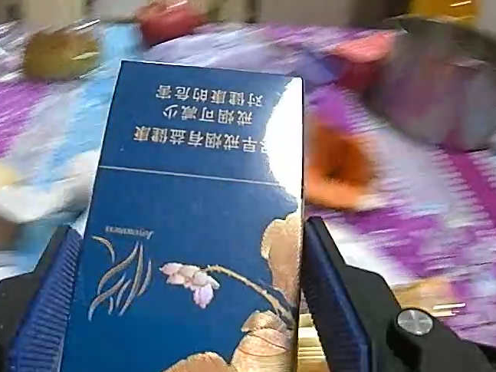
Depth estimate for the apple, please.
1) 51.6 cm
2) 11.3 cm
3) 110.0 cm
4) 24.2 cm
1
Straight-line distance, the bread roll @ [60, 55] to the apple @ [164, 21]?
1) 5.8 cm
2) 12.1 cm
2
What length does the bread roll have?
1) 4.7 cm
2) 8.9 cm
2
